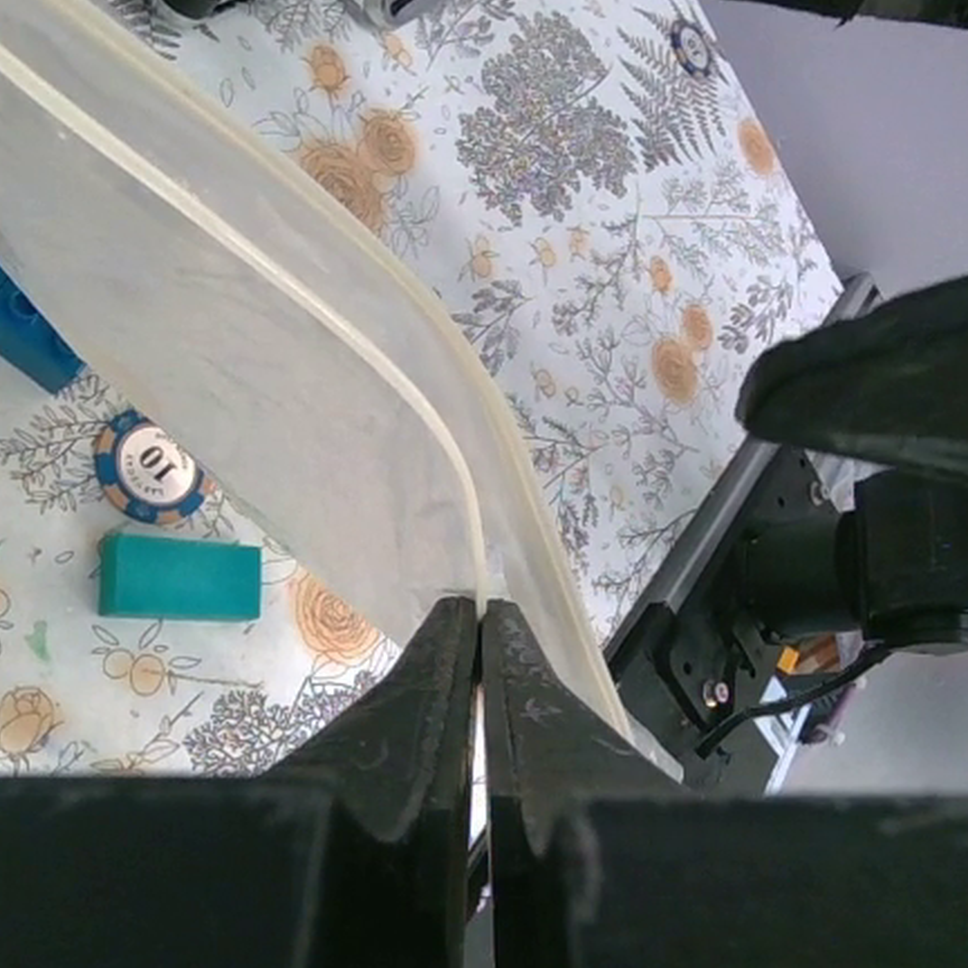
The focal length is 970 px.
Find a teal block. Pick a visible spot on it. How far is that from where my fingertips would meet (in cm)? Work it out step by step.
Where the fingertips would meet: at (476, 620), depth ≈ 14.9 cm
Teal block: at (166, 579), depth ≈ 30.2 cm
Ahead = object depth − fingertip depth = 30.2 − 14.9 = 15.3 cm
Right of the fingertips ≈ -10.0 cm
Down from the fingertips ≈ 0.7 cm
Straight-line distance = √(ahead² + right² + down²) = √(15.3² + (-10.0)² + 0.7²) = 18.3 cm
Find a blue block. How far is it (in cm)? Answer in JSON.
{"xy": [7, 326], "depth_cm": 28.1}
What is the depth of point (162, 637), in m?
0.312
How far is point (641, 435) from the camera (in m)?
0.503
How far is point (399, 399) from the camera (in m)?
0.160
